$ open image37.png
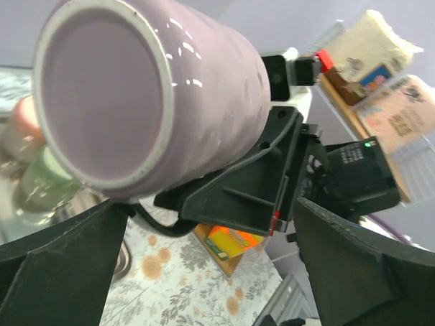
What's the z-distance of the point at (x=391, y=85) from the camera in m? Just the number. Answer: 0.508
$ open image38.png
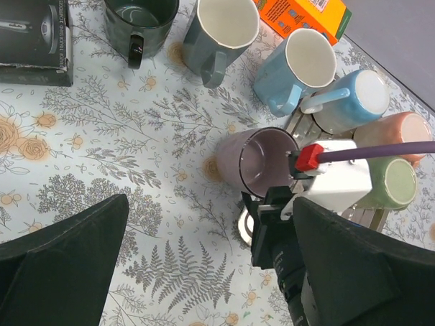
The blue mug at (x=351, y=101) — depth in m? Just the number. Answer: 0.428
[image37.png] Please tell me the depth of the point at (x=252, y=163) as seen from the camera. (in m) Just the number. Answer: 0.203
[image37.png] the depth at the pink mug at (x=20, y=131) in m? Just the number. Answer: 0.427
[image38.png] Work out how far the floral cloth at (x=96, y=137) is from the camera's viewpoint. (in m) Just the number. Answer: 0.371
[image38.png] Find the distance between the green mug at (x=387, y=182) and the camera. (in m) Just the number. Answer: 0.423
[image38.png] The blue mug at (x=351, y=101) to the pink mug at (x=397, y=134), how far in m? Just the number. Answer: 0.099
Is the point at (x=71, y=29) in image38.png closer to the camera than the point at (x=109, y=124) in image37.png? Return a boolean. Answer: false
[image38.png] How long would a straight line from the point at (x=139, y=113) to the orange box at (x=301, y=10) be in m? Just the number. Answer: 0.294
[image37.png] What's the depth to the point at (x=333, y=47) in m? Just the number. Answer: 0.506
